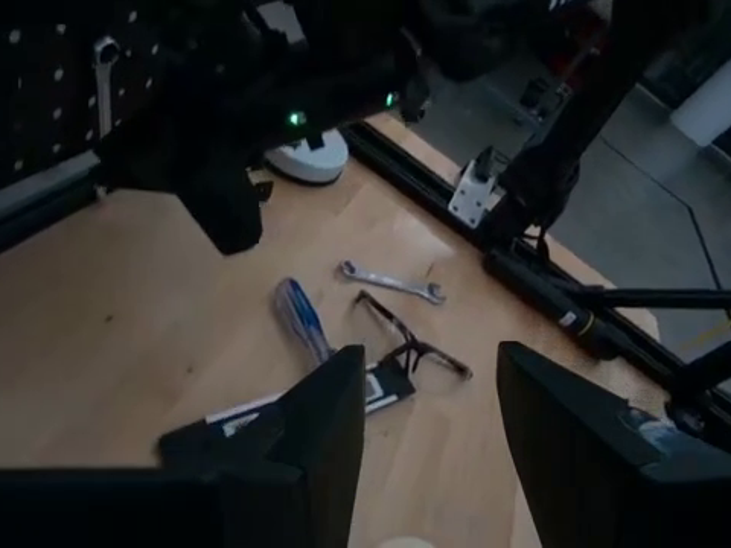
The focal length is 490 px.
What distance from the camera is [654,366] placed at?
28.38 inches

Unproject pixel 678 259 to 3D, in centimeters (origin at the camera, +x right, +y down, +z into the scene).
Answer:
(226.0, -10.5, 344.9)

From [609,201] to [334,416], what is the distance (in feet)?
12.852

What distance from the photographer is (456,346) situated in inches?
21.88

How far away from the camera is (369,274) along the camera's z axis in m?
0.557

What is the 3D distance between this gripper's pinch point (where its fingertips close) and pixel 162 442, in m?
0.291

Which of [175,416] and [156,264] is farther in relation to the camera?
[156,264]

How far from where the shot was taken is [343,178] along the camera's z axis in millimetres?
657

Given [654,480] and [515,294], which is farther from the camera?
[515,294]

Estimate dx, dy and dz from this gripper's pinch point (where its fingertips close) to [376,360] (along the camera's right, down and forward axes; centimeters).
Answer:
(-0.3, 6.5, 37.8)

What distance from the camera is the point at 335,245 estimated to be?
56.5cm

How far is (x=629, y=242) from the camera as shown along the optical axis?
3207 millimetres

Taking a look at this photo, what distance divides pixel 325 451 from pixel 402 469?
0.386m

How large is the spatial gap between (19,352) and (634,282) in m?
3.115

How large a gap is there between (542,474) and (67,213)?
1.472ft

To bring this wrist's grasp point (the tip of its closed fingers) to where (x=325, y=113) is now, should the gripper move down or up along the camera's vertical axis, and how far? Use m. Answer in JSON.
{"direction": "up", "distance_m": 0.116}

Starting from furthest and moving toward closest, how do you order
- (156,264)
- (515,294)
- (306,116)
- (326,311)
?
1. (515,294)
2. (326,311)
3. (156,264)
4. (306,116)

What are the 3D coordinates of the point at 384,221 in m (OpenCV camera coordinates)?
(0.025, -0.068, 0.643)

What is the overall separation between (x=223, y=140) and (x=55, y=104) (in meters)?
0.171

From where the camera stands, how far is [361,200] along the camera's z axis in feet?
2.125

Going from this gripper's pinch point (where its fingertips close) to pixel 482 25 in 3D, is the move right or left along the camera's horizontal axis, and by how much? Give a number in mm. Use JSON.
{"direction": "right", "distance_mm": 53}

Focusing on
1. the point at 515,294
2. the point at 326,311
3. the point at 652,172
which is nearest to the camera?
the point at 326,311

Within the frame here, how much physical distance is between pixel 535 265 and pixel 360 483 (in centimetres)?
44.2

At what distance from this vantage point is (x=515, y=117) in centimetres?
346.5

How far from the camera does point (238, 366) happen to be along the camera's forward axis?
41.1cm

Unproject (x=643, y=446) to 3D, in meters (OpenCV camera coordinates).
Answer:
(0.035, 0.022, 0.060)

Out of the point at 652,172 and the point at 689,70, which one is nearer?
the point at 652,172
